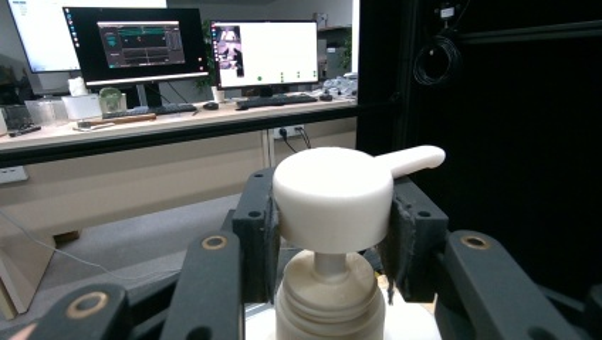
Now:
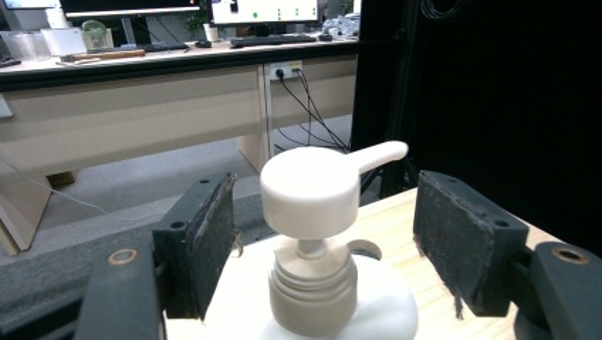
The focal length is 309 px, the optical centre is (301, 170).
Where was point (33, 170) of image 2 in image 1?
[40, 230]
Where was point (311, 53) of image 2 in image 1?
[313, 117]
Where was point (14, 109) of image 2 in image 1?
[30, 173]
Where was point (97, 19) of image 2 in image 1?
[113, 86]
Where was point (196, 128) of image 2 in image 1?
[202, 185]
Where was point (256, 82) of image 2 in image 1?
[260, 141]
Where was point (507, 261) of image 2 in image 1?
on the gripper
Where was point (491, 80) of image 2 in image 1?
[486, 139]
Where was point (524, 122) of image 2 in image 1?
[522, 180]
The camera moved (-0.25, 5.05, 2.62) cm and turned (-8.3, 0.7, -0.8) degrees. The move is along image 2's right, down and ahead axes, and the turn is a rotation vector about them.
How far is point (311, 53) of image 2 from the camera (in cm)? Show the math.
Match in image 1: (313, 117)
Lens distortion: small
Without the rotation = (313, 117) rotated by (8.3, -0.7, 0.8) degrees = (311, 70)
Parallax in y = 70 − 53 = 17 px
Pixels from centre = 70 − 170 = -100 px
Depth = (focal length × move down − pixels from centre × move ahead) ÷ parallax = (309 × 5.05 − (-100) × 2.62) ÷ 17 = (1560.45 − (-262)) ÷ 17 = 1822.45 ÷ 17 = 107.2 cm
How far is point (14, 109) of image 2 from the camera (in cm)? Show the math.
Match in image 1: (30, 173)
Lens distortion: small
Without the rotation = (30, 173) rotated by (8.3, -0.7, 0.8) degrees = (21, 124)
Parallax in y = 124 − 109 = 15 px
Pixels from centre = 124 − 170 = -46 px
Depth = (focal length × move down − pixels from centre × move ahead) ÷ parallax = (309 × 5.05 − (-46) × 2.62) ÷ 15 = (1560.45 − (-120.52)) ÷ 15 = 1680.97 ÷ 15 = 112.1 cm
